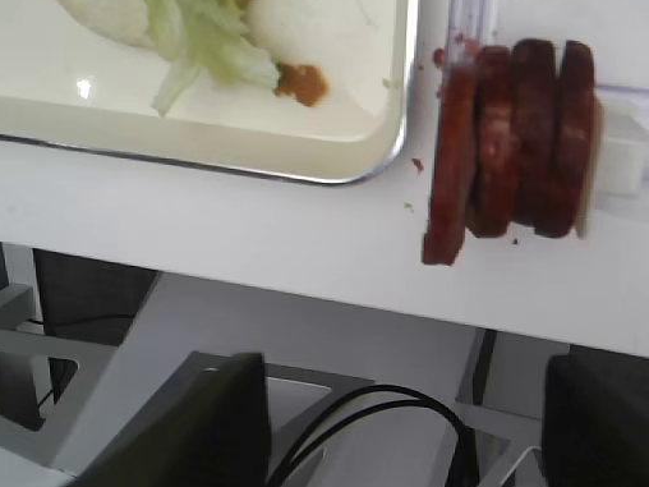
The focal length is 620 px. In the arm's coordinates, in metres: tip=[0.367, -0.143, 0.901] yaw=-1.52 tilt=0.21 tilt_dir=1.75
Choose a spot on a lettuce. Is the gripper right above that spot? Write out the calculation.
Lettuce: at (197, 30)
Going straight down, the gripper lands at: (452, 258)
Gap right in the picture: about -0.091 m
Gap up in the picture: about 0.056 m
Picture right, in the arm's axes = (cos(yaw), sin(yaw)) = (cos(-1.52), sin(-1.52)) = (0.051, -0.999)
Picture up, in the arm's axes = (-sin(yaw), cos(yaw)) = (0.999, 0.051)
Move = gap right * picture right + gap up * picture up = -0.091 * (0.051, -0.999) + 0.056 * (0.999, 0.051) = (0.051, 0.094) m
Goal = tip + move = (0.367, -0.143) + (0.051, 0.094) = (0.418, -0.049) m
Length of the move = sqrt(0.051^2 + 0.094^2) = 0.107 m
Lined up (within 0.02 m)? 0.107 >= 0.02, so no
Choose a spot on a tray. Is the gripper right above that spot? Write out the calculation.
Tray: at (334, 8)
Going straight down, the gripper lands at: (452, 258)
Gap right in the picture: about -0.055 m
Gap up in the picture: about 0.062 m
Picture right, in the arm's axes = (cos(yaw), sin(yaw)) = (cos(-1.52), sin(-1.52)) = (0.051, -0.999)
Picture up, in the arm's axes = (-sin(yaw), cos(yaw)) = (0.999, 0.051)
Move = gap right * picture right + gap up * picture up = -0.055 * (0.051, -0.999) + 0.062 * (0.999, 0.051) = (0.059, 0.058) m
Goal = tip + move = (0.367, -0.143) + (0.059, 0.058) = (0.426, -0.085) m
Length of the move = sqrt(0.059^2 + 0.058^2) = 0.083 m
Lined up (within 0.02 m)? 0.083 >= 0.02, so no
